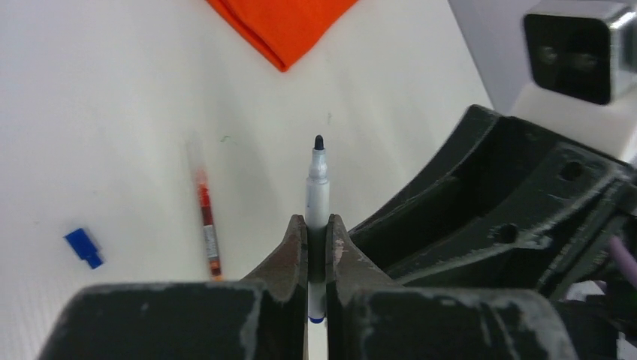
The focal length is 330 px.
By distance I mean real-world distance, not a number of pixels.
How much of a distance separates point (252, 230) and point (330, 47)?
27.0cm

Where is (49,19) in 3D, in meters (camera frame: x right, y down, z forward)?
(-0.244, -0.144, 0.286)

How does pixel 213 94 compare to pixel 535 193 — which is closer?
pixel 535 193

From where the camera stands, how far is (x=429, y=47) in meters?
0.547

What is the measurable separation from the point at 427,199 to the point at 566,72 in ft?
0.275

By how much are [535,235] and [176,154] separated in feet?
0.964

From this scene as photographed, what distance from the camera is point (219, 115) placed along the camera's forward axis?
340 mm

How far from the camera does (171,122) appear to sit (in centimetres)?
31.5

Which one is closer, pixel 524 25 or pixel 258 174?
pixel 524 25

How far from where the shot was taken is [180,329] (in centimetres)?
3.2

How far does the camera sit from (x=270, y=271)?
8.5 cm

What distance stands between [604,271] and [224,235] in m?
0.282

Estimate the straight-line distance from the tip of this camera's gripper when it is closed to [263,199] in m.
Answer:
0.201

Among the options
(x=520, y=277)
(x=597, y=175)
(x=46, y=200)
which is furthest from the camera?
(x=46, y=200)

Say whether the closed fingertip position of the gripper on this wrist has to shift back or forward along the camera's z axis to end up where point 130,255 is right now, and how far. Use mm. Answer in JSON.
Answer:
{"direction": "forward", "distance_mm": 123}

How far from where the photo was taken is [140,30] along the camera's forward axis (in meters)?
0.323

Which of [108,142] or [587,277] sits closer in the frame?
[587,277]

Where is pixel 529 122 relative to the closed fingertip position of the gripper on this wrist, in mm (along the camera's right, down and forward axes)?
(98, -46, 1)

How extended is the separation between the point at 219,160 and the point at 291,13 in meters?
0.210

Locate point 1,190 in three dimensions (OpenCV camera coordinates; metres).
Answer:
(-0.243, 0.007, 0.243)

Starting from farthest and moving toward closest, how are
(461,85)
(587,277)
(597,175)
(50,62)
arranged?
(461,85), (50,62), (587,277), (597,175)

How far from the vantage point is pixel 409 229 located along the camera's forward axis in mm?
164

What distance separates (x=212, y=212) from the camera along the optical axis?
1.026 ft

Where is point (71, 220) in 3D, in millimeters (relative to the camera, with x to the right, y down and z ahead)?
(-203, 32, 259)

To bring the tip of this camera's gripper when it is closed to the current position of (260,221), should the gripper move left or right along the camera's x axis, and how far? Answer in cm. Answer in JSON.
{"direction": "left", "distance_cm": 6.3}

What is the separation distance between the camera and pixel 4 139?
251mm

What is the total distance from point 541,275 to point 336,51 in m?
0.385
